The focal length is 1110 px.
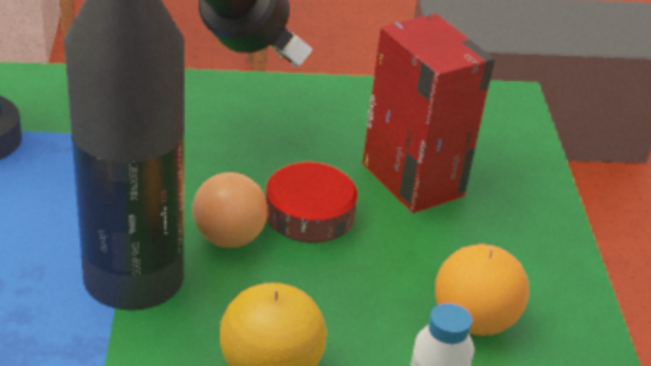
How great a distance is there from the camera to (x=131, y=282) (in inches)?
35.47

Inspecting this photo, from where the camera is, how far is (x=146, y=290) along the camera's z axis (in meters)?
0.911

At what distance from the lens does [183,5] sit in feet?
9.506

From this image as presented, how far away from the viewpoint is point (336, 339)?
91.6 centimetres

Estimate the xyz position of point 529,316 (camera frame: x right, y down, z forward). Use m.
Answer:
(0.176, 0.115, 0.960)

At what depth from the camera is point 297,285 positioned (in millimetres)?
965

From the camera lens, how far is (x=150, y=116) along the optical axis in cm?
80.9

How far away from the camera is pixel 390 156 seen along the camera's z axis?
106.5 cm

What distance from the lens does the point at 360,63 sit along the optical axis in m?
2.742

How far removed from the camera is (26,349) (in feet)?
2.868
